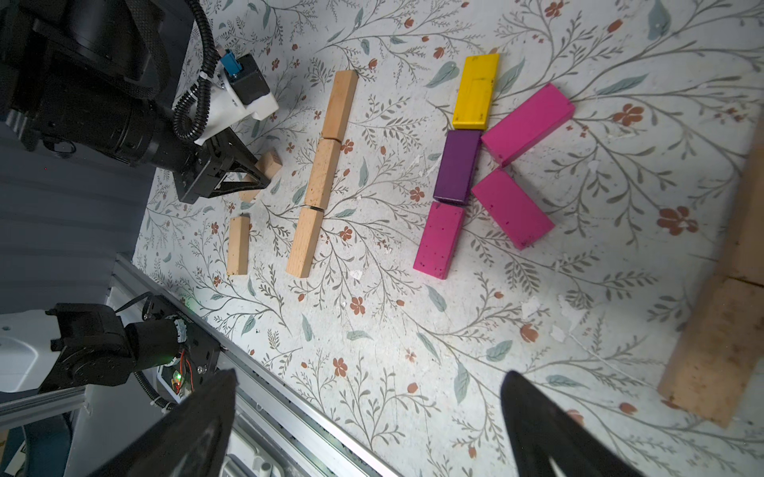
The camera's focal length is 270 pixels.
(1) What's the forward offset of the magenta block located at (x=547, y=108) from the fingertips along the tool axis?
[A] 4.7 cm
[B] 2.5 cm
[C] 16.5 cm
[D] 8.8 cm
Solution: C
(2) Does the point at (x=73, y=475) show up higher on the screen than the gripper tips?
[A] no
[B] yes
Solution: A
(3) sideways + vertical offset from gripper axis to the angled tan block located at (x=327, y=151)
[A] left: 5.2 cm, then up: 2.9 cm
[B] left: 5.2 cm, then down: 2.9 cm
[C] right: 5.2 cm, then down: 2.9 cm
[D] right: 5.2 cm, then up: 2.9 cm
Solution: A
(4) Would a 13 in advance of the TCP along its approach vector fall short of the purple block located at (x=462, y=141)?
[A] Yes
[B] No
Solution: B
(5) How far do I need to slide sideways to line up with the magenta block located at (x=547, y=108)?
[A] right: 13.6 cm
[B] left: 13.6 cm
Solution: A
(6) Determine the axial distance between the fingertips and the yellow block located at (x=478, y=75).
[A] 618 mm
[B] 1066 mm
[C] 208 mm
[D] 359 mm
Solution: C
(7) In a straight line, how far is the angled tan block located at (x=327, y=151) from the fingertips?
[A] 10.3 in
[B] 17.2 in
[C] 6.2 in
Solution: A
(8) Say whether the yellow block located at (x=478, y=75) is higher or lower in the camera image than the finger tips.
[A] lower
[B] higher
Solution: B
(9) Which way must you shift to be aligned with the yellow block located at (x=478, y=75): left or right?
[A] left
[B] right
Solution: B
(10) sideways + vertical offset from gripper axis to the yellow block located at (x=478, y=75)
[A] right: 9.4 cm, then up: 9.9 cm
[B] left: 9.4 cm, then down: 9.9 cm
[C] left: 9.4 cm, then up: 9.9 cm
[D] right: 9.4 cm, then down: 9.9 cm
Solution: A
